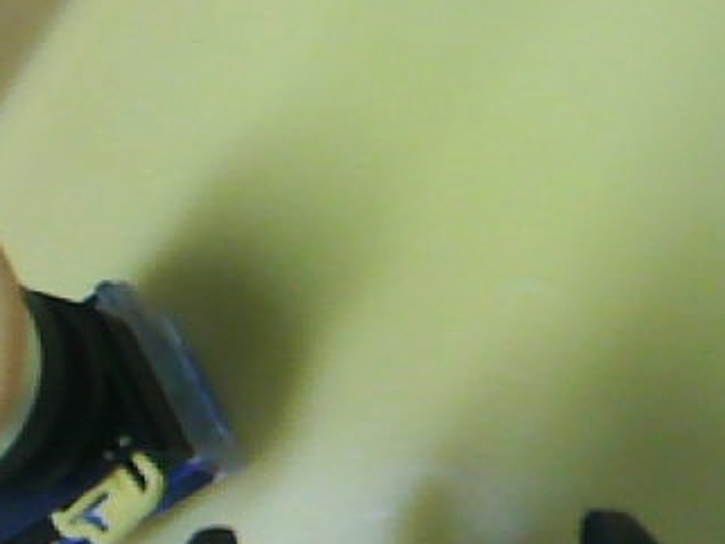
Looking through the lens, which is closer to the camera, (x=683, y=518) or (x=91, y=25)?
(x=683, y=518)

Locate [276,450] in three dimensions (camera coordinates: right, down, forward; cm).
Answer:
(-1.4, 3.0, 18.6)

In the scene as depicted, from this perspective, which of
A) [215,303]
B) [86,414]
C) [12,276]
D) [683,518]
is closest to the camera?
[12,276]

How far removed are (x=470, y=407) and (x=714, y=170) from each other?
2.20 inches

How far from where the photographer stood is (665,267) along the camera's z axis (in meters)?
0.18

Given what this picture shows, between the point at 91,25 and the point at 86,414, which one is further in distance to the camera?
the point at 91,25

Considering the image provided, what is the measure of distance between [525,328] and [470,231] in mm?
19

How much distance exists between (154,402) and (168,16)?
0.09 m

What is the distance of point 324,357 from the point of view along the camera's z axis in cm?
18.9

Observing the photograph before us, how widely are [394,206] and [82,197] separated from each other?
58 mm

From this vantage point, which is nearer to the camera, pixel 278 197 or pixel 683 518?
pixel 683 518

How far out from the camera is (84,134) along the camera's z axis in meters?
0.21

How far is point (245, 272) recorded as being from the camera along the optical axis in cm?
19.6

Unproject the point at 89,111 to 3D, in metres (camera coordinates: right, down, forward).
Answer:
(-0.051, -0.030, 0.210)

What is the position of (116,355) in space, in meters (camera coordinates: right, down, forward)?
(-0.034, 0.012, 0.157)

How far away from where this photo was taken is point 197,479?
0.17 metres

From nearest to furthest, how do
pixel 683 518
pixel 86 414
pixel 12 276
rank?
pixel 12 276, pixel 86 414, pixel 683 518

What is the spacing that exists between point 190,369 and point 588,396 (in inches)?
2.58

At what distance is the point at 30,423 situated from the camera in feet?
0.43

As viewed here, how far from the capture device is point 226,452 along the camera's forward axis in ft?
0.59

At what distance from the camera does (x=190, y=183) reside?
0.20m

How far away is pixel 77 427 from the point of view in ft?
0.47

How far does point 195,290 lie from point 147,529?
4.2 centimetres
